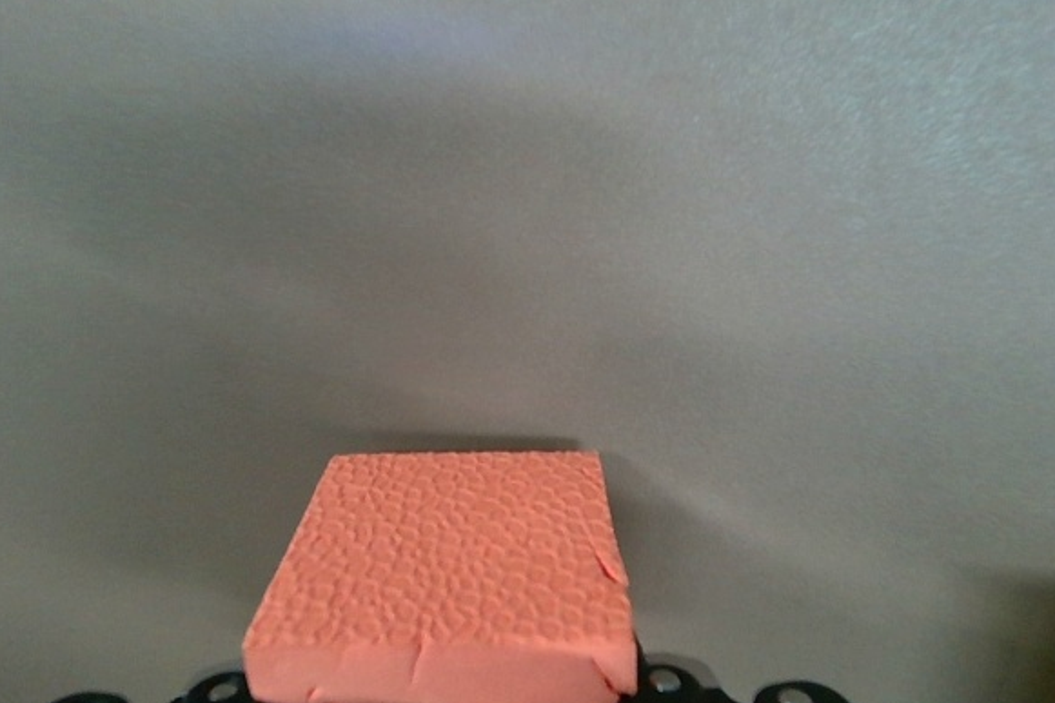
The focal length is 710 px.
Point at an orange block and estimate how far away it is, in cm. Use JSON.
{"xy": [438, 642], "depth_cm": 10.2}
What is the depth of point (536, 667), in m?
0.10
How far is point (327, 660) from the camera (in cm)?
10.1
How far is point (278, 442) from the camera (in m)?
0.17
